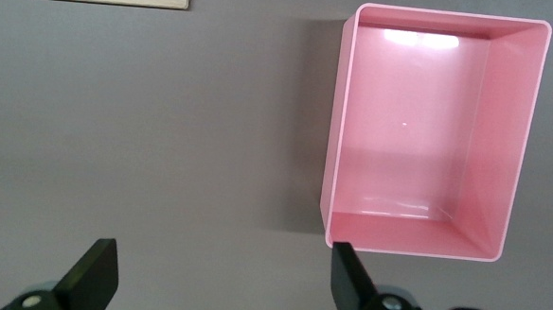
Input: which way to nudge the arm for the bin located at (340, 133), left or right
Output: right
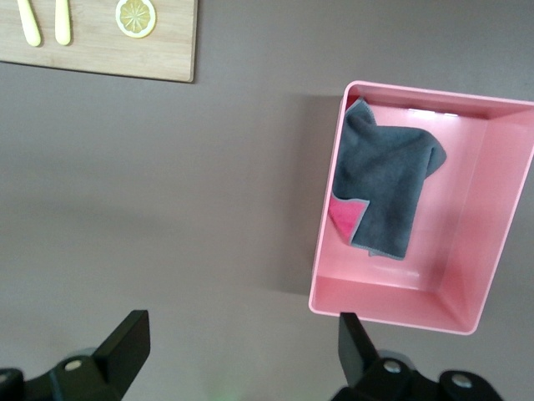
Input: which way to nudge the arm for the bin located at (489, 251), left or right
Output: right
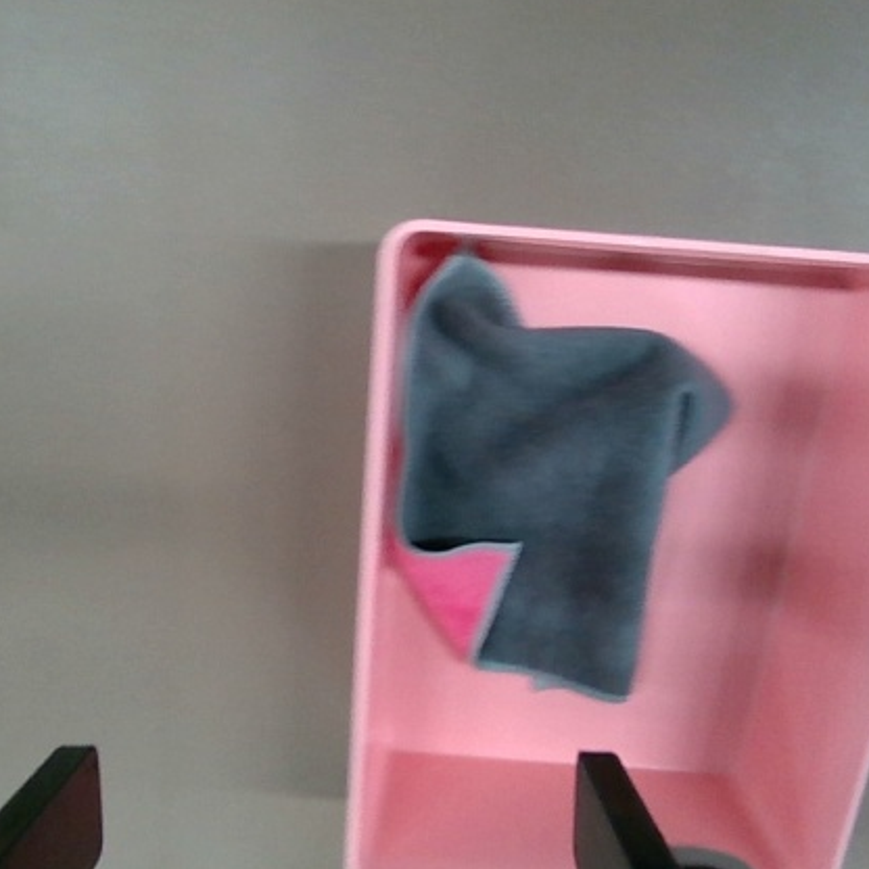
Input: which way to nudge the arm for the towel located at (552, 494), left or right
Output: right
